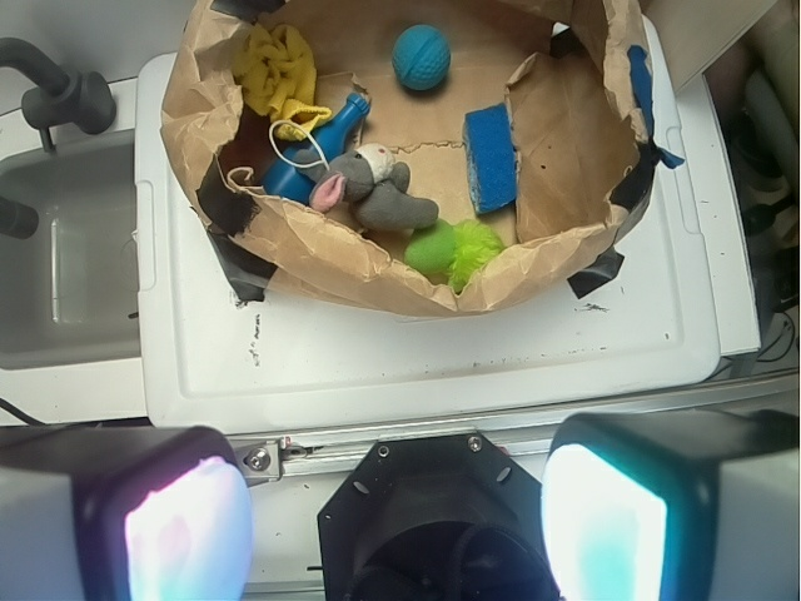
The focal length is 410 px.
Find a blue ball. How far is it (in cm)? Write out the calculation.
Position in the image: (422, 56)
Opposite edges: (392, 58), (449, 58)
Span in the image = 449 - 392 = 57 px
Actual span ≈ 3.8 cm
Depth = focal length * actual span / span in the image = 410 * 3.8 / 57 = 27.3 cm
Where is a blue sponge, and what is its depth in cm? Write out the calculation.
Position in the image: (491, 155)
Opposite edges: (485, 109), (496, 210)
Span in the image = sqrt((496 - 485)^2 + (210 - 109)^2) = 102 px
Actual span ≈ 6.8 cm
Depth = focal length * actual span / span in the image = 410 * 6.8 / 102 = 27.3 cm
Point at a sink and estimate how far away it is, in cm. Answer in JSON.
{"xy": [63, 251], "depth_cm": 37.3}
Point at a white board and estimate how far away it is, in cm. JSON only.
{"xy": [438, 363], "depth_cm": 27.6}
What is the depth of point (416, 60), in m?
0.261
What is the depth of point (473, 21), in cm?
27.8
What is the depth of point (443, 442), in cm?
26.3
